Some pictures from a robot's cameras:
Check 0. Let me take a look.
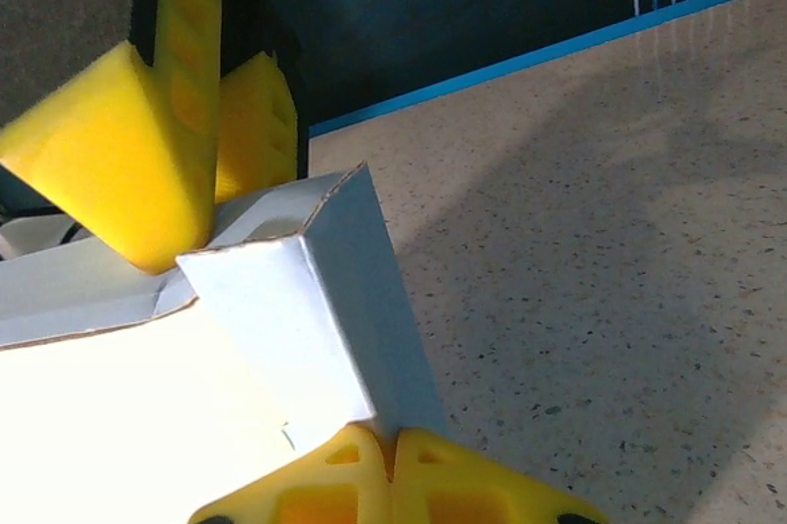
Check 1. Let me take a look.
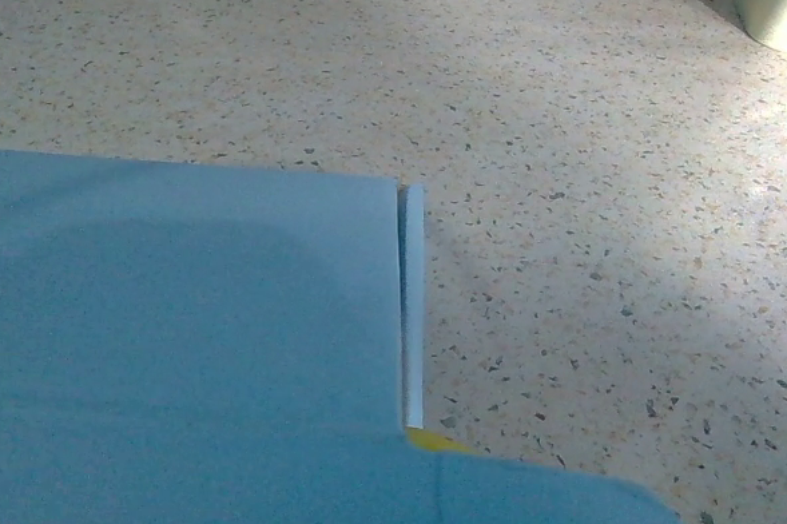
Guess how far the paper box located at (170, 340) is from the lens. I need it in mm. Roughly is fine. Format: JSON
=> {"value_mm": 151}
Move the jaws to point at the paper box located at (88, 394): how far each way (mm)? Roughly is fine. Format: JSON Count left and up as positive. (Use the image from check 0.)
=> {"left_mm": 61, "up_mm": 3}
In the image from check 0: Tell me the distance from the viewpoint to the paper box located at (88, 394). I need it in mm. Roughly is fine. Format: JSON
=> {"value_mm": 104}
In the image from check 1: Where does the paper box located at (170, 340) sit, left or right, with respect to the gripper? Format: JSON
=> {"value": "left"}
